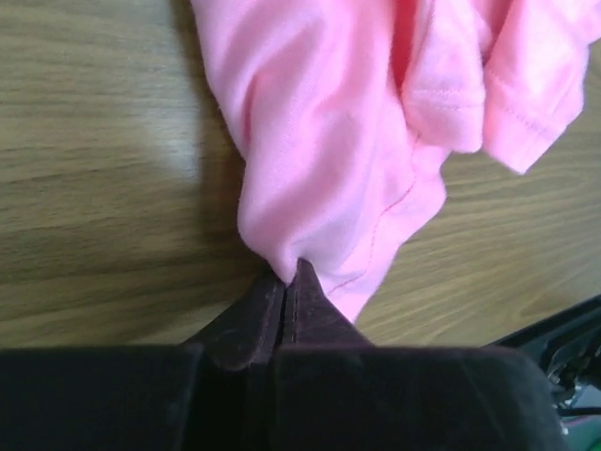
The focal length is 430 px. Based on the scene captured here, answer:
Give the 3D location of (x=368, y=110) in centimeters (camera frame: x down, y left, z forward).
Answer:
(-3.2, -1.9, 11.9)

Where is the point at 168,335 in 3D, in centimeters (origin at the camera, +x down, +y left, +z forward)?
(3.6, 4.3, 14.1)

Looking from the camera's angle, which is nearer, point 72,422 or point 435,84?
point 72,422

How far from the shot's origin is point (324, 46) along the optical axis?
0.110 metres

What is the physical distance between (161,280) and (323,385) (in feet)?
0.358

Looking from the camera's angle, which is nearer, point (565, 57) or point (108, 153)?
point (108, 153)

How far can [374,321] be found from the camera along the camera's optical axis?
203 millimetres

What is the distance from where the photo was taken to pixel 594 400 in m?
0.442

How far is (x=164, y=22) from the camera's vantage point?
104mm

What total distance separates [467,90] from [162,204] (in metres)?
0.098

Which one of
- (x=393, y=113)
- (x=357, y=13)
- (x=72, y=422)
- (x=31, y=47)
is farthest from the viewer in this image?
(x=393, y=113)

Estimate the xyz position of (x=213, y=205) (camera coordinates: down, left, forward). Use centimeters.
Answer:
(-0.6, 2.6, 13.1)

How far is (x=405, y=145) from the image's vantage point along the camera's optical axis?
146mm

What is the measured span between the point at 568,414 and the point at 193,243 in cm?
46.5

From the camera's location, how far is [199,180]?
0.126m

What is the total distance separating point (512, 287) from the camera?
27.3cm

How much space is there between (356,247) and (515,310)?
0.654 feet

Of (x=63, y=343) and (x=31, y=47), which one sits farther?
(x=63, y=343)

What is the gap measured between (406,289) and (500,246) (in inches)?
2.90

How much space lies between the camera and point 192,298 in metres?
0.141

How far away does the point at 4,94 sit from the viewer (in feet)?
0.303

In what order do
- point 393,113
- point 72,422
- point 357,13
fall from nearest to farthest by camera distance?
point 72,422
point 357,13
point 393,113

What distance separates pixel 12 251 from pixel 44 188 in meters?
0.018
